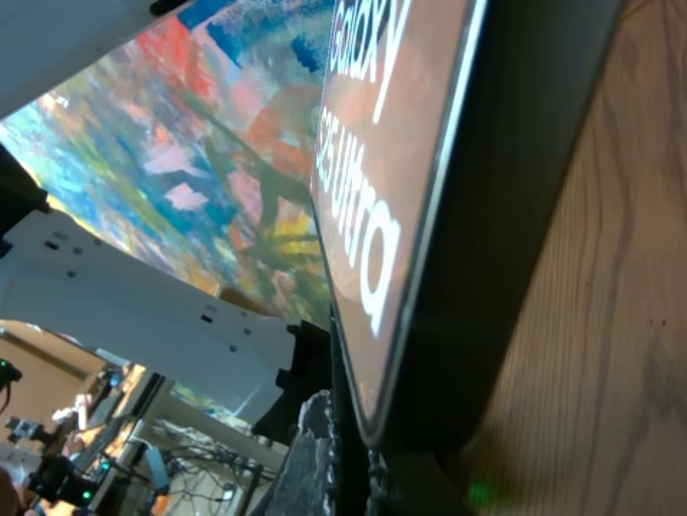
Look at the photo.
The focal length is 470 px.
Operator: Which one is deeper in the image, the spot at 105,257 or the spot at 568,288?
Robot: the spot at 568,288
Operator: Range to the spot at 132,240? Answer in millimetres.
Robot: 1609 mm
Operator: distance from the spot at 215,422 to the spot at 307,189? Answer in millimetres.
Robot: 897 mm
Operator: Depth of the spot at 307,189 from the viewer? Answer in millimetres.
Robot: 1084 mm
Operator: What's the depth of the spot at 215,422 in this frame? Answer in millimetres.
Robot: 1532 mm
